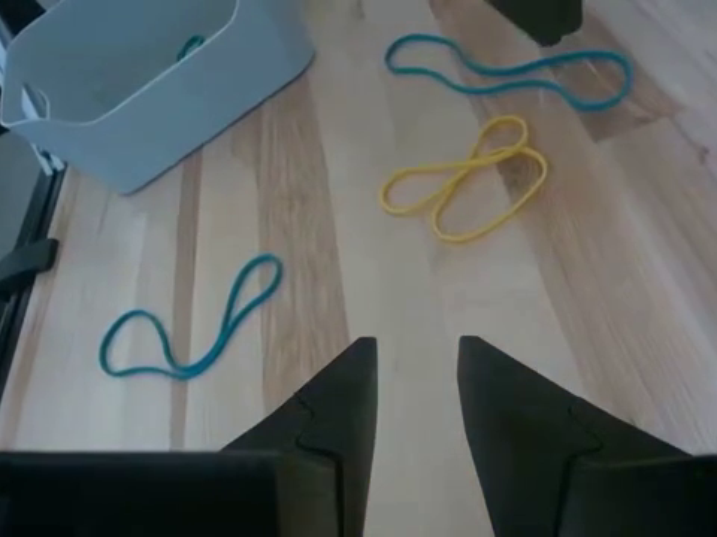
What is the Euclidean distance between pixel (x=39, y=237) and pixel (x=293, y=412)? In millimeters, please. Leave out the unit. 385
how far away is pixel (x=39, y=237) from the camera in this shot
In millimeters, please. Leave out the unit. 372
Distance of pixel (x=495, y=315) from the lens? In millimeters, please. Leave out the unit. 197
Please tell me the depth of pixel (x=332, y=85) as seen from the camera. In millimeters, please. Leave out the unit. 317
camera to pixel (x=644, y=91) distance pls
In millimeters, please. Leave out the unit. 220
